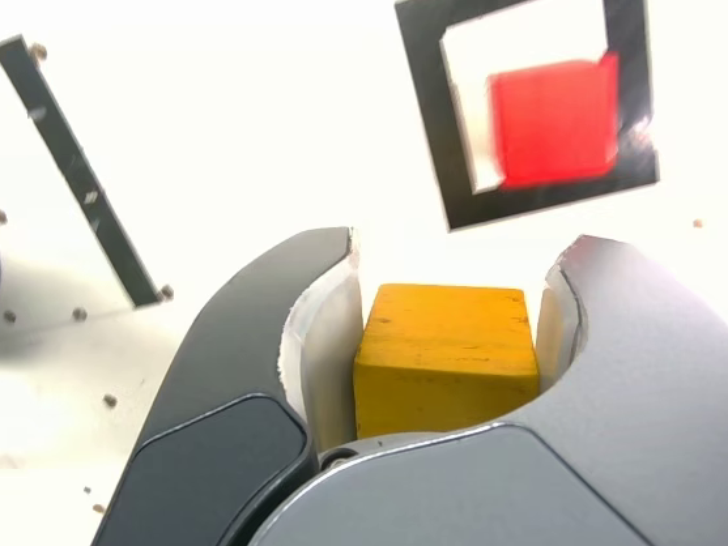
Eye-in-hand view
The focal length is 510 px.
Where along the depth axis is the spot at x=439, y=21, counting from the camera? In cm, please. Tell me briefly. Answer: The z-distance from the camera to the spot at x=439, y=21 is 21.6 cm.
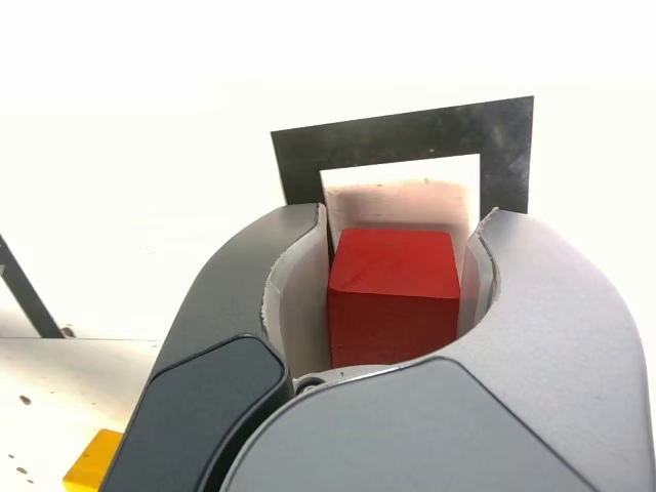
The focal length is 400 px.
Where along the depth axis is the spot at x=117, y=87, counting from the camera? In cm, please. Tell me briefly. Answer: The z-distance from the camera to the spot at x=117, y=87 is 16.6 cm.
